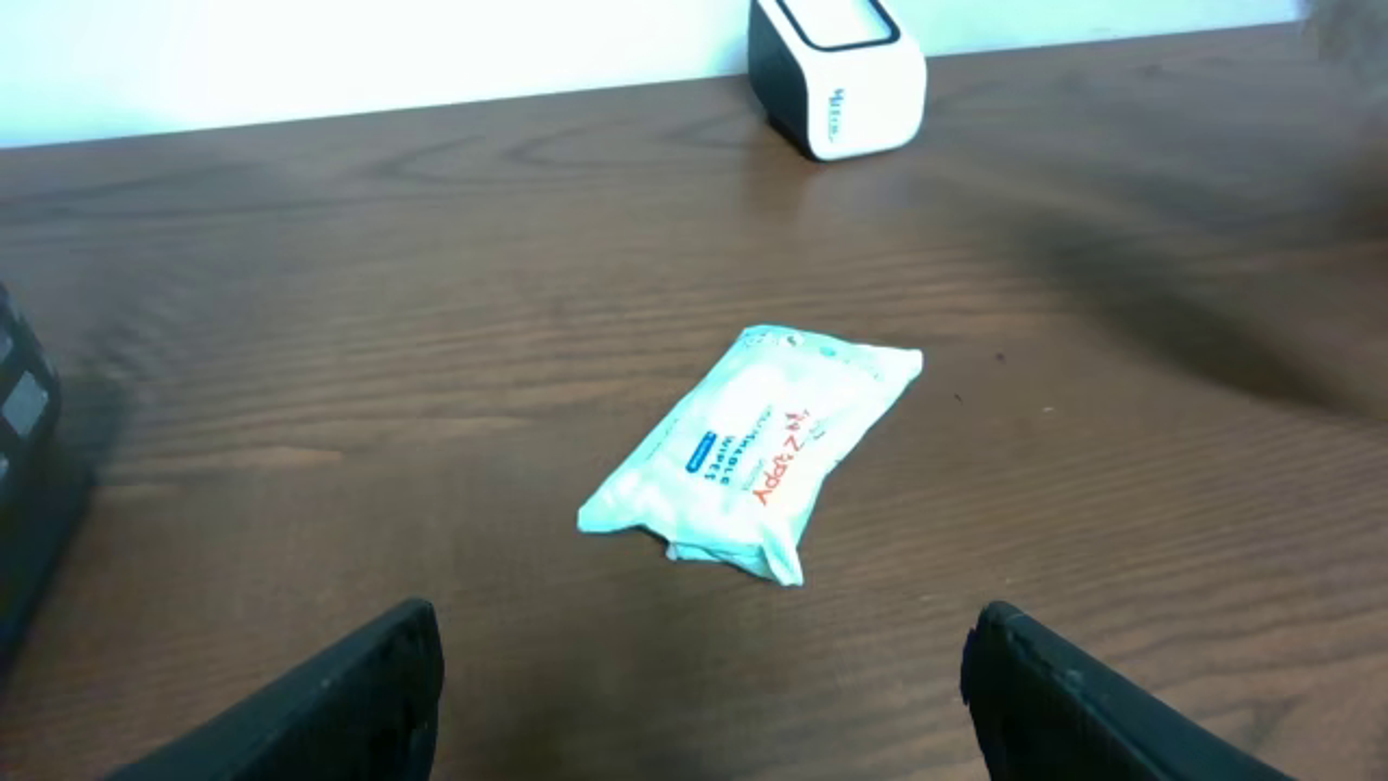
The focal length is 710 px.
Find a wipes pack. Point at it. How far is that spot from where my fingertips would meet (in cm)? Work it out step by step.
Where the fingertips would meet: pixel (691, 641), depth ≈ 9.5 cm
Wipes pack: pixel (716, 484), depth ≈ 24.5 cm
Forward = object depth − fingertip depth = 24.5 − 9.5 = 15.0 cm
Right of the fingertips ≈ 0.7 cm
Down from the fingertips ≈ -0.2 cm
Total distance = √(forward² + right² + down²) = √(15.0² + 0.7² + (-0.2)²) = 15.0 cm
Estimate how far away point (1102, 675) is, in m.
0.071
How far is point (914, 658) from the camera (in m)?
0.224
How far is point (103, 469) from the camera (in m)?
0.278
